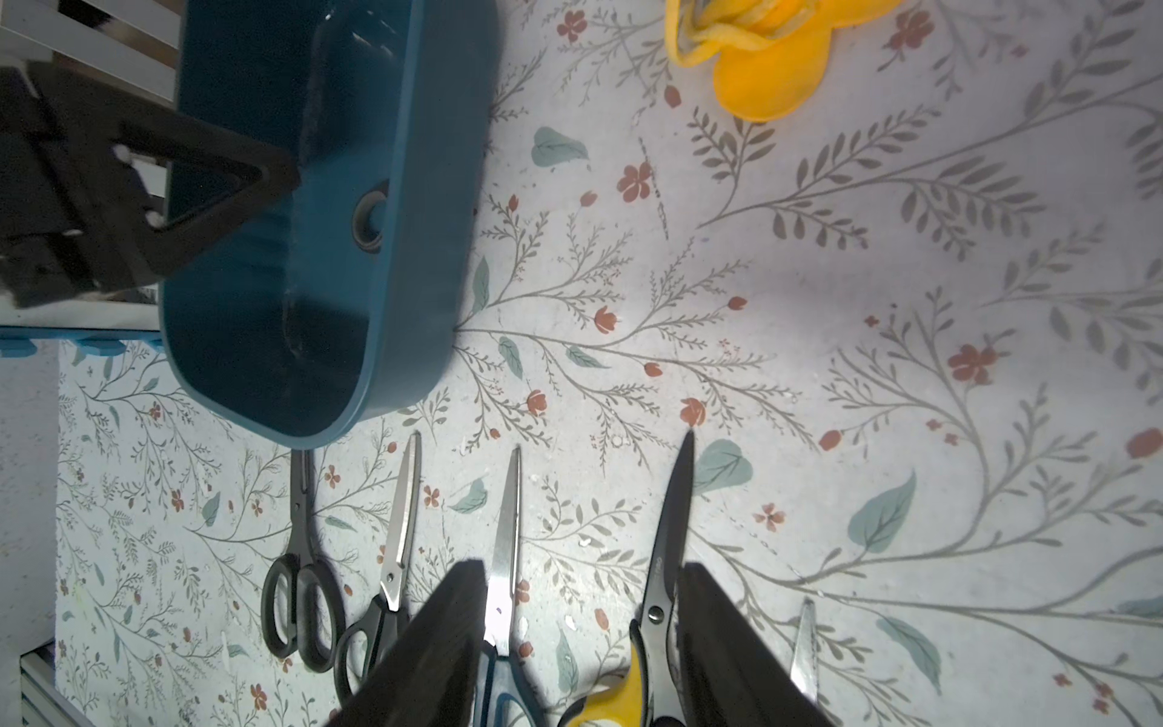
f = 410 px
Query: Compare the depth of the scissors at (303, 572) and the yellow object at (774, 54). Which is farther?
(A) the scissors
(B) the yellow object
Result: (A)
